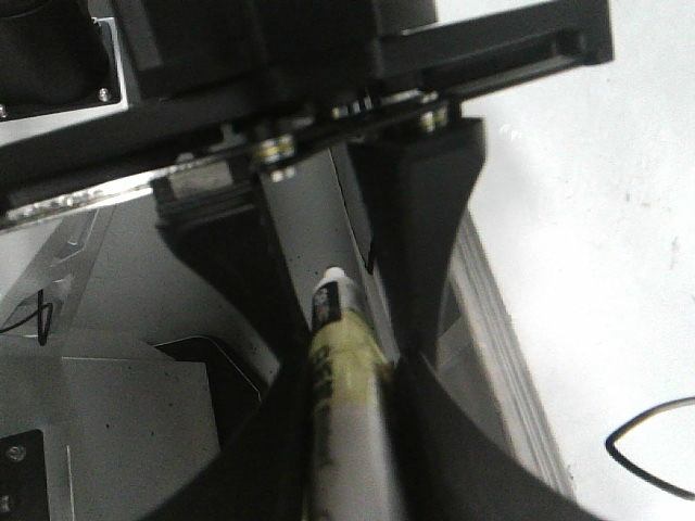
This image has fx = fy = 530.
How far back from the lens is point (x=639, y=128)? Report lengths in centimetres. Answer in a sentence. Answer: That's 22 centimeters.
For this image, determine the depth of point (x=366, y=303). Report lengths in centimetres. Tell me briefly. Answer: 13 centimeters.
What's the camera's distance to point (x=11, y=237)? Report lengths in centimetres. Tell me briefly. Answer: Close to 39 centimeters.
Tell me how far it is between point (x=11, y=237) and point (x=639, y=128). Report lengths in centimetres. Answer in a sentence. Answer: It comes to 41 centimeters.
